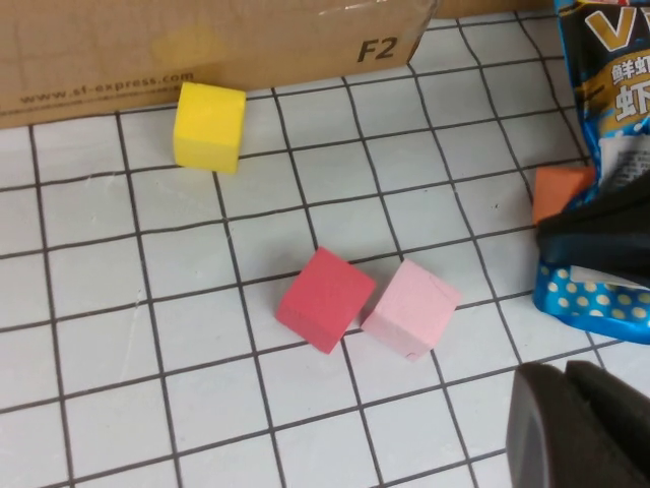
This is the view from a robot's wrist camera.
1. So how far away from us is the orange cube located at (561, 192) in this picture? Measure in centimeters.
37.6 centimeters.
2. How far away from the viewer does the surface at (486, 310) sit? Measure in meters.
I'd say 0.358 meters.
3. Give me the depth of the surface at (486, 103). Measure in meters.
Approximately 0.419 meters.
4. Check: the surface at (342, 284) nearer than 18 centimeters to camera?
no
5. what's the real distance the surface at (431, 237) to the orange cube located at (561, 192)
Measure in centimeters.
Roughly 8.4 centimeters.
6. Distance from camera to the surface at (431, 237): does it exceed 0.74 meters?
no
